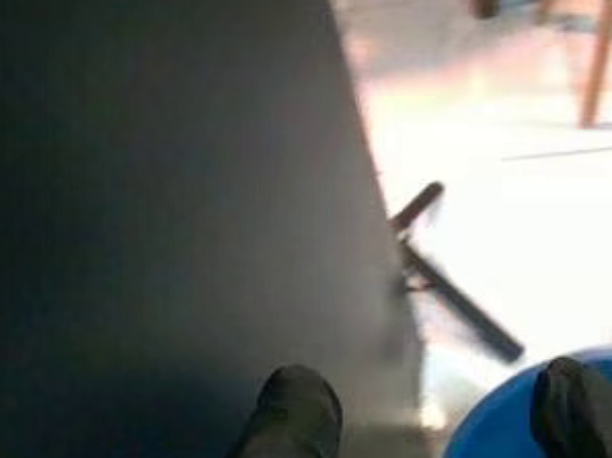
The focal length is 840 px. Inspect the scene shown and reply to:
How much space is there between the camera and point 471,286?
1.090 m

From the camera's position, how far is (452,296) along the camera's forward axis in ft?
3.370

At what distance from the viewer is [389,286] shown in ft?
2.785

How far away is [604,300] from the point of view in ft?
3.332

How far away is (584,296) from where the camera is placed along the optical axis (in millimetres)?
1029
